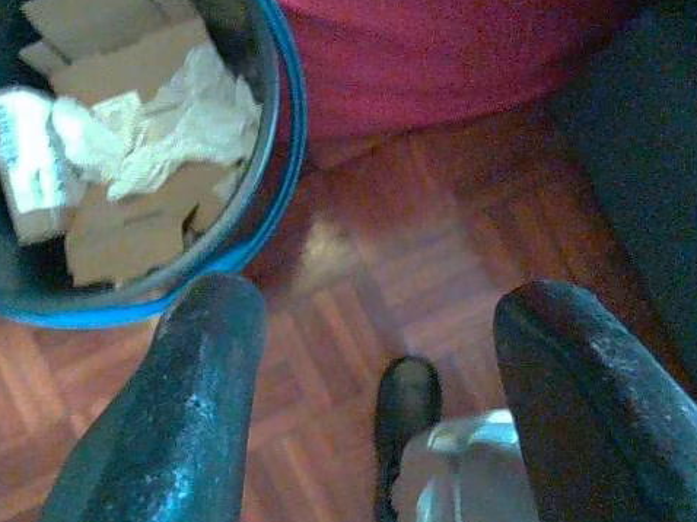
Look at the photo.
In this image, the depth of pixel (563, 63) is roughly 569 millimetres.
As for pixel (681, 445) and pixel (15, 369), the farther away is pixel (15, 369).
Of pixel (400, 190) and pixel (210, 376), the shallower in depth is pixel (210, 376).
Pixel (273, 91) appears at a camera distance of 371 millimetres.
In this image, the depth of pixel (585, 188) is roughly 665 millimetres.
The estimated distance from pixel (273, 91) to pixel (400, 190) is 309 millimetres.
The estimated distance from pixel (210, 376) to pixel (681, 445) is 52 millimetres.
